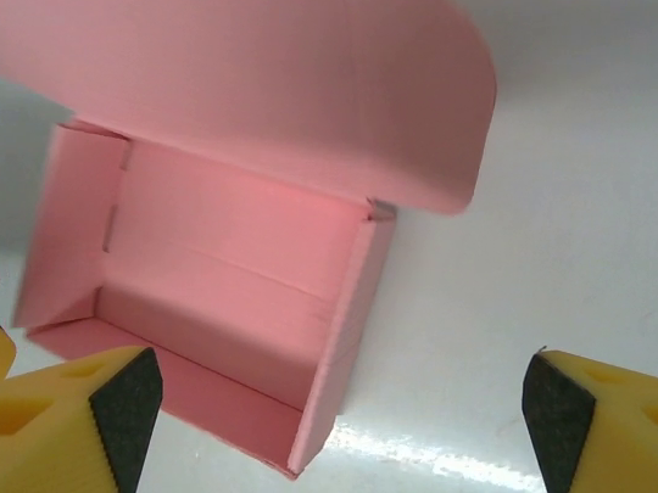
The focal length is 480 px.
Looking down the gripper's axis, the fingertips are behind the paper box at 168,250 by 14.0 centimeters.
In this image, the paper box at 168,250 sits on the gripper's left.
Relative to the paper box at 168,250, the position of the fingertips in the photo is lower.
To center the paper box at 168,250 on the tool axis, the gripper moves 8.9 centimeters left and 6.2 centimeters down.
